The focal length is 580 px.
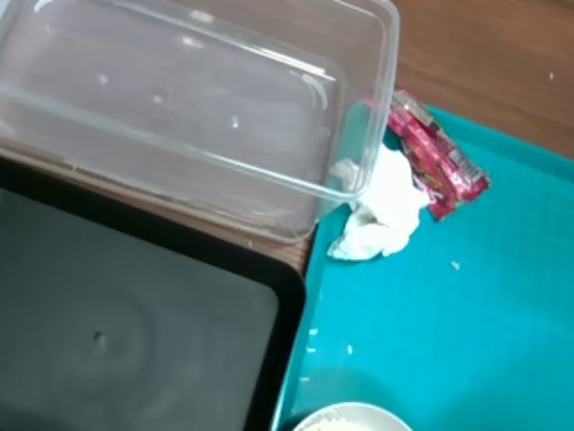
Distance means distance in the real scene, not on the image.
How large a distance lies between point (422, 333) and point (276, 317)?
0.416ft

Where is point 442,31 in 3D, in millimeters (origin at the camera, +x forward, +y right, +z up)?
(625, 159, 190)

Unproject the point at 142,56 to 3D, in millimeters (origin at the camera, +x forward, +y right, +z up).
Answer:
(508, -127, 139)

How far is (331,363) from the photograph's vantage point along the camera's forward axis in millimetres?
459

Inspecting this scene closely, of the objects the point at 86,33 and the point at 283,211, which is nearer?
the point at 283,211

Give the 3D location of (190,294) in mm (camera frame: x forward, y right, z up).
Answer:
(447, -76, -62)

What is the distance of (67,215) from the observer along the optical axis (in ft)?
1.448

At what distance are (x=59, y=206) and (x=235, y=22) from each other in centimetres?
22.5

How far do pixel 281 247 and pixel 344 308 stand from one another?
0.235 ft

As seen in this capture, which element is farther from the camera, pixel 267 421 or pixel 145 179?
pixel 145 179

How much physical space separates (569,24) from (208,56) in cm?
42.0

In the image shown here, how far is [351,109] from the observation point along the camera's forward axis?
19.63 inches

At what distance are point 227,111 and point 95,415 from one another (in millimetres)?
273

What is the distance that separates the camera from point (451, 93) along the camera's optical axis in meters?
0.598

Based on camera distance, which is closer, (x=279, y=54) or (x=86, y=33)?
(x=86, y=33)

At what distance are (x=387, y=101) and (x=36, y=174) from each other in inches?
10.70

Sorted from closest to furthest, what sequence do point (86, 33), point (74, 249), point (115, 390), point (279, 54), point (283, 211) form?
point (115, 390) → point (74, 249) → point (283, 211) → point (86, 33) → point (279, 54)

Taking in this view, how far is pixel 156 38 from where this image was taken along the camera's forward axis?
518 mm

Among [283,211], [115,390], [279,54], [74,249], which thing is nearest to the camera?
[115,390]

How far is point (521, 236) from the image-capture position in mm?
556

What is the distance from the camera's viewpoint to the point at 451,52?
2.026 feet

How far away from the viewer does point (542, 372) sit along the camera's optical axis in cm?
51.1

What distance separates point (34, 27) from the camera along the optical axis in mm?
488
